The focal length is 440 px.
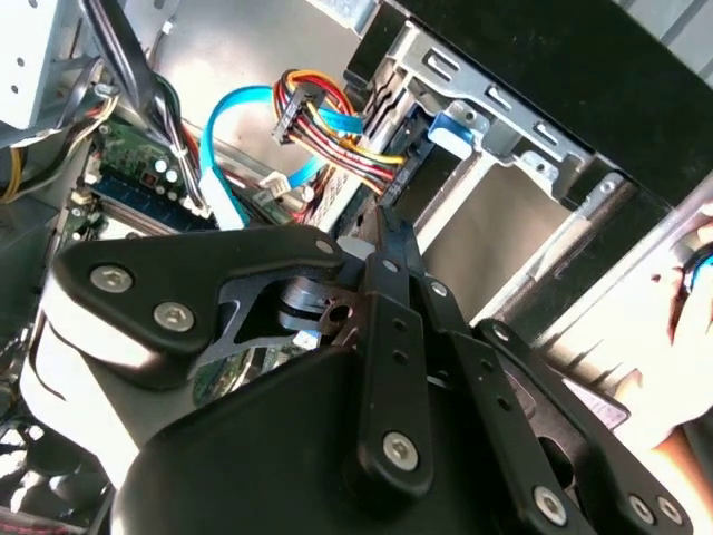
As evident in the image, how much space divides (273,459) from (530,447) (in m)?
0.04

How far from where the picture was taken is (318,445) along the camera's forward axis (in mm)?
67

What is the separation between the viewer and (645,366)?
419 mm

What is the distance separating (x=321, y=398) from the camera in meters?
0.07

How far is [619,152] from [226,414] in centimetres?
15.3

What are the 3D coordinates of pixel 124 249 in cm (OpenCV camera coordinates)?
(-4.2, -0.3, 8.0)

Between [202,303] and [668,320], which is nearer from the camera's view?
[202,303]

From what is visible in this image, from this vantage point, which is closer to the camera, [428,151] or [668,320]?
[428,151]

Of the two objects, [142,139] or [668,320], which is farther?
[668,320]

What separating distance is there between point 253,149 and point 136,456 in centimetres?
29.0

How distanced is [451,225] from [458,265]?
0.05 metres

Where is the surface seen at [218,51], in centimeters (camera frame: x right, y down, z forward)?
(-9.1, -14.3, 29.3)

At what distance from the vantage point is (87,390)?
6.9 centimetres

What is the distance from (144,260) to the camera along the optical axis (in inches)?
3.14

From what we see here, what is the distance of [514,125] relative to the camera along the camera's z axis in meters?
0.15

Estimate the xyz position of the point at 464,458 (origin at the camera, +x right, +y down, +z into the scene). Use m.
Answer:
(0.019, 0.034, 0.077)

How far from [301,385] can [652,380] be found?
465mm

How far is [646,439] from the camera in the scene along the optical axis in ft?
1.58

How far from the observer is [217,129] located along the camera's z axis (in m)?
0.32

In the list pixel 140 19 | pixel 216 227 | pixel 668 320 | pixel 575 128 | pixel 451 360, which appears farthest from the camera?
pixel 668 320

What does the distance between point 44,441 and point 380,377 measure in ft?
1.20

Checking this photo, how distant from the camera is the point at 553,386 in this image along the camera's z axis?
0.10 m

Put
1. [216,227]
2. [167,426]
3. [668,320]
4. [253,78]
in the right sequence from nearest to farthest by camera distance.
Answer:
[167,426] → [253,78] → [216,227] → [668,320]
